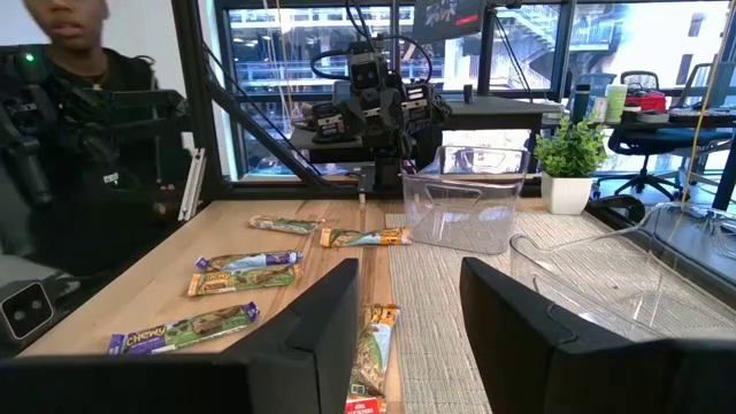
the bar at 370,357 distance to camera (cm): 32.0
camera proximity the spot at 679,117 vs the spot at 132,224: spot at 132,224
the spot at 541,216 camera range (cm): 66.5
depth to the spot at 614,324 (cm): 37.2
